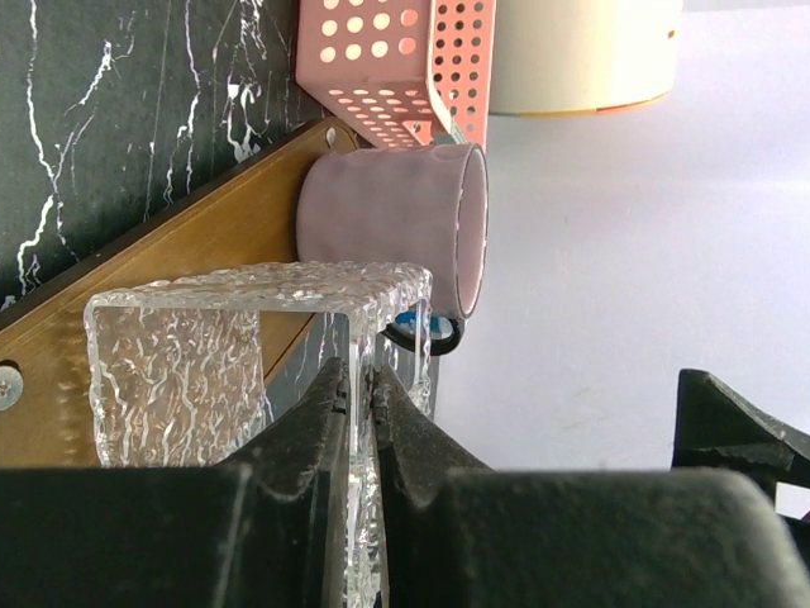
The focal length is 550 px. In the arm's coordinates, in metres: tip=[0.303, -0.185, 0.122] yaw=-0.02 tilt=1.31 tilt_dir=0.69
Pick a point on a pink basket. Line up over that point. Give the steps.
Pink basket: at (391, 53)
Spot straight below the gripper: (122, 346)
Gap right in the picture ≈ 0.164 m
Gap up in the picture ≈ 0.124 m
Picture right, in the arm's axes = (cos(yaw), sin(yaw)) = (cos(-0.02), sin(-0.02)) = (1.000, -0.020)
Picture up, in the arm's axes = (-sin(yaw), cos(yaw)) = (0.020, 1.000)
Move = gap right × picture right + gap up × picture up = 0.164 × (1.000, -0.020) + 0.124 × (0.020, 1.000) = (0.166, 0.121) m
New position = tip + move = (0.303, -0.185) + (0.166, 0.121) = (0.469, -0.064) m
Distance to move = √(0.166² + 0.121²) = 0.205 m
Lined up to begin with (within 0.02 m)? 0.205 ≥ 0.02, so no
